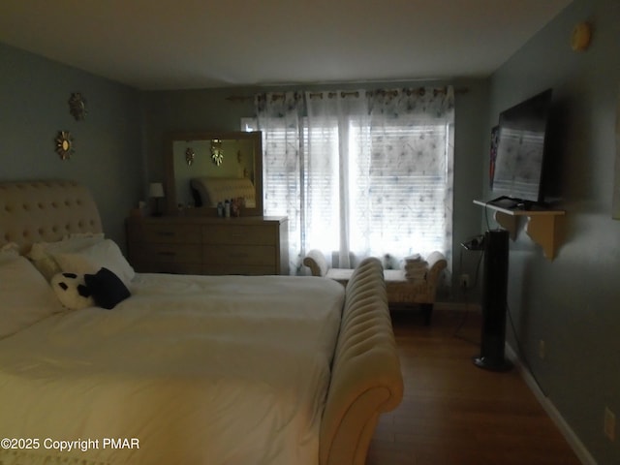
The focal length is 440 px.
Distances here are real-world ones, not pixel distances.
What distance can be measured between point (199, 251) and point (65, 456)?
274cm

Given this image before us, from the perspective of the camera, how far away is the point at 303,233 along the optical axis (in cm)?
459

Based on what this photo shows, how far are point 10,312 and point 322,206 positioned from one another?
2.93m

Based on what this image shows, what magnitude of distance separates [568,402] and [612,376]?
555mm

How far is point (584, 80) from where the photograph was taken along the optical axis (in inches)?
88.7

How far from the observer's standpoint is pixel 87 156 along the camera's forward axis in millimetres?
3846

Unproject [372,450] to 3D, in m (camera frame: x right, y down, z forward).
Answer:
(0.34, 1.17, 2.34)

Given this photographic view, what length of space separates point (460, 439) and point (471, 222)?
2.55m

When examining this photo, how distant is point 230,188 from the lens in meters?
4.62

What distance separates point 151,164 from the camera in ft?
16.0

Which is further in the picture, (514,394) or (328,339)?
(514,394)

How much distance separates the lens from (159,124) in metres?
4.80

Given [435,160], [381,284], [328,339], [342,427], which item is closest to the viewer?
[342,427]

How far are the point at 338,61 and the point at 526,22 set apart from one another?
1.41 metres

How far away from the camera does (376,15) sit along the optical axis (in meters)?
2.52

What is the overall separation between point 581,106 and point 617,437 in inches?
63.3

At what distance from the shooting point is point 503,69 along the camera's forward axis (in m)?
3.75

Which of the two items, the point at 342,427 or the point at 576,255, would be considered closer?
the point at 342,427

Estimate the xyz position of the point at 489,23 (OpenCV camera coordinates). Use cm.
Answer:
(111, -129, 270)

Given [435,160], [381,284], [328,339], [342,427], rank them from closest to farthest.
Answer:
[342,427] < [328,339] < [381,284] < [435,160]

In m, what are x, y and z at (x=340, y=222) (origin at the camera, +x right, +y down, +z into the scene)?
(0.32, -0.11, 4.52)

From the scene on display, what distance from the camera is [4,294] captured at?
230 cm

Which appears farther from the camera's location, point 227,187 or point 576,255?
point 227,187
